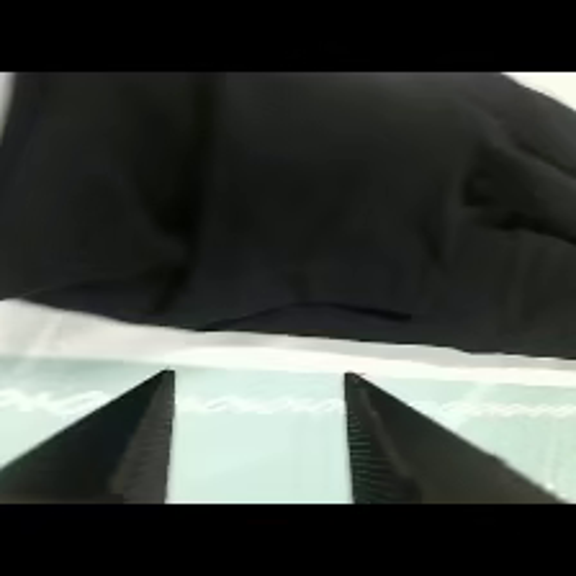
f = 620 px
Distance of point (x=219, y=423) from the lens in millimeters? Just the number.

302

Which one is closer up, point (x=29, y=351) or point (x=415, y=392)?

point (x=29, y=351)

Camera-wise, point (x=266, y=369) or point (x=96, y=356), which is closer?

point (x=96, y=356)

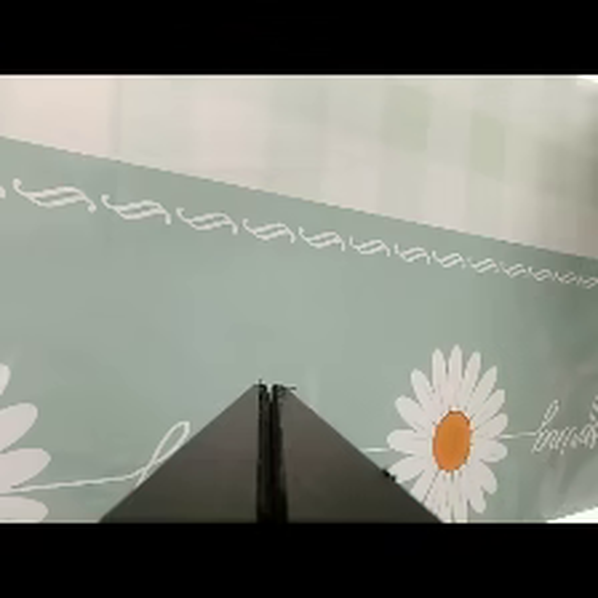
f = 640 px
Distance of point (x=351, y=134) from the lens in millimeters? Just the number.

336

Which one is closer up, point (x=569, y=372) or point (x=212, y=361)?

point (x=212, y=361)

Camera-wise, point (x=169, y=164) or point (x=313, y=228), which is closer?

point (x=169, y=164)

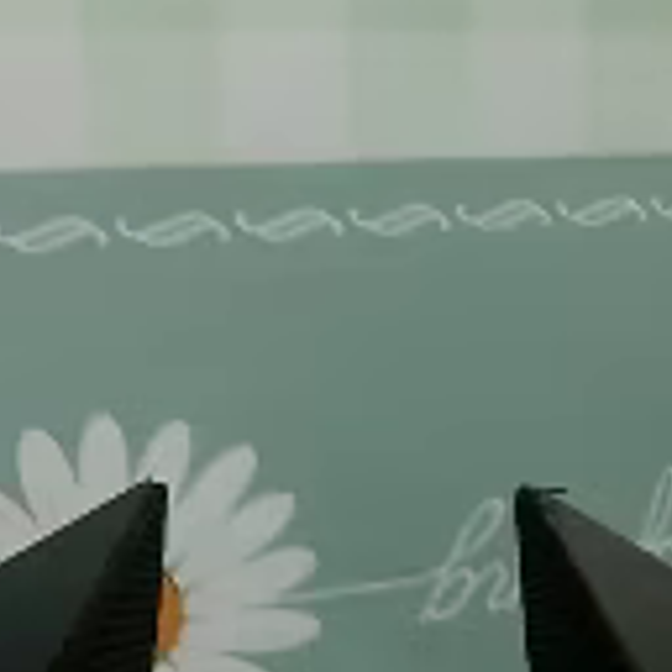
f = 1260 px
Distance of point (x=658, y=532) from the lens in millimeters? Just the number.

406

